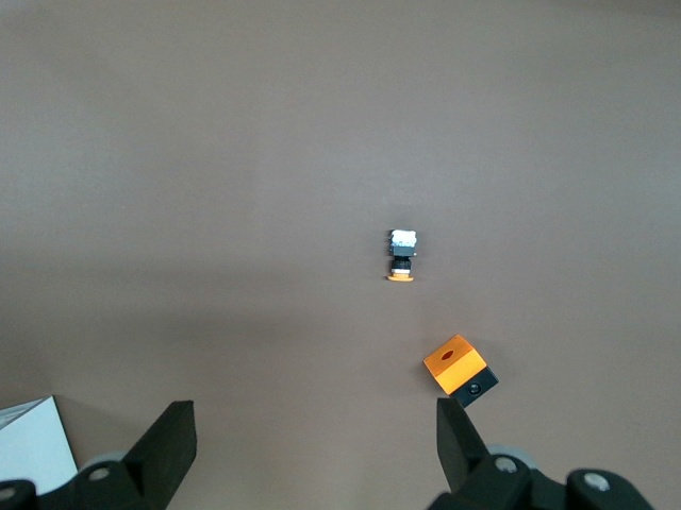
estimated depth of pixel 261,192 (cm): 62.3
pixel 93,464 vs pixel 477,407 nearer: pixel 93,464
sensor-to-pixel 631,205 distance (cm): 64.7
